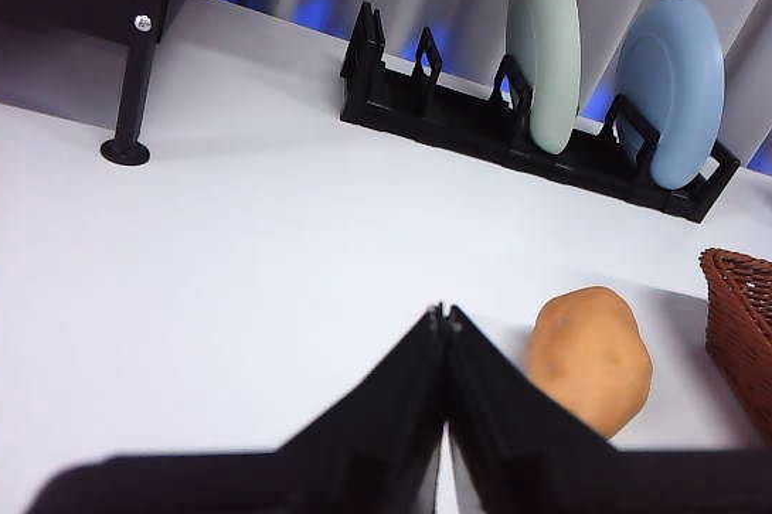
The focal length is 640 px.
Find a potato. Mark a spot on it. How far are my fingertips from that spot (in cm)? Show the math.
Where the fingertips would meet: pixel (443, 327), depth ≈ 13.3 cm
Potato: pixel (589, 356), depth ≈ 31.4 cm
Ahead = object depth - fingertip depth = 31.4 - 13.3 = 18.1 cm
Right of the fingertips ≈ 7.1 cm
Down from the fingertips ≈ 5.0 cm
Total distance = √(ahead² + right² + down²) = √(18.1² + 7.1² + 5.0²) = 20.1 cm
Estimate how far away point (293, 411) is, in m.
0.30
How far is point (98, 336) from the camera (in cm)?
29.6
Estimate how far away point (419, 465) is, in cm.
9.7
